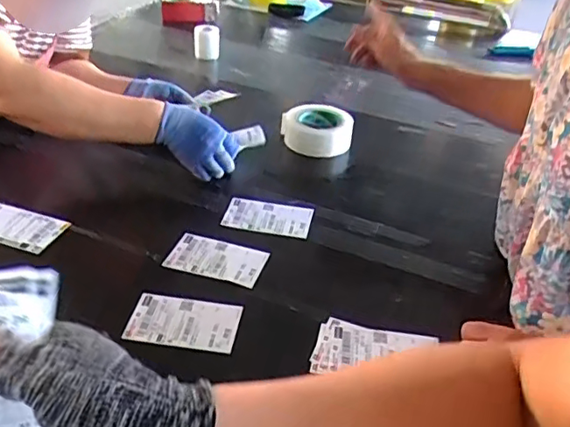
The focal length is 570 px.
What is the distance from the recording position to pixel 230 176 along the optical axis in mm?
1120

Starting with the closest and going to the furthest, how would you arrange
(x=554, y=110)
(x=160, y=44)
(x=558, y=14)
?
(x=554, y=110)
(x=558, y=14)
(x=160, y=44)

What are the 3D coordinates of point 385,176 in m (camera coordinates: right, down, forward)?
(0.233, -0.086, 1.321)

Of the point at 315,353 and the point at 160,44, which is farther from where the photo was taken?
the point at 160,44

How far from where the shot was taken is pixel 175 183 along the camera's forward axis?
1085mm

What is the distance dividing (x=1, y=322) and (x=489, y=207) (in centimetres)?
118.7

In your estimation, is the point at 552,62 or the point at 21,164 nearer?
the point at 552,62

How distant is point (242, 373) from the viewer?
713mm

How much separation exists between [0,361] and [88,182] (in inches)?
37.56

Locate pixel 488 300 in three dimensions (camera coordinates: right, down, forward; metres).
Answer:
(0.319, 0.137, 0.896)

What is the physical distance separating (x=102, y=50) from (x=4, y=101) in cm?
130.0

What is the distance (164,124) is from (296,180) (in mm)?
563

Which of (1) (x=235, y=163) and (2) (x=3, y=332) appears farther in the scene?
(1) (x=235, y=163)

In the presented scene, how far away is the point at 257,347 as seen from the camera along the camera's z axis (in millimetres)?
727

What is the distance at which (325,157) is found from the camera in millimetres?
1454

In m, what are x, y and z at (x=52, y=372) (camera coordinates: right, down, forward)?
(-0.102, 0.070, 0.252)

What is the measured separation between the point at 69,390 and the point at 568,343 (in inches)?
11.59

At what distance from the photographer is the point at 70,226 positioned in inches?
35.14

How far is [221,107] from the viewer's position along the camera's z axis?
1.570 metres

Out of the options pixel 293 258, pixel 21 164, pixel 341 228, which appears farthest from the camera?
pixel 21 164

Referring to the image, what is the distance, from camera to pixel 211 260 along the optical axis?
0.885 metres

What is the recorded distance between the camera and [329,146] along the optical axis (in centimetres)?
142.9

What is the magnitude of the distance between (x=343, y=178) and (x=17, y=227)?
2.453 feet
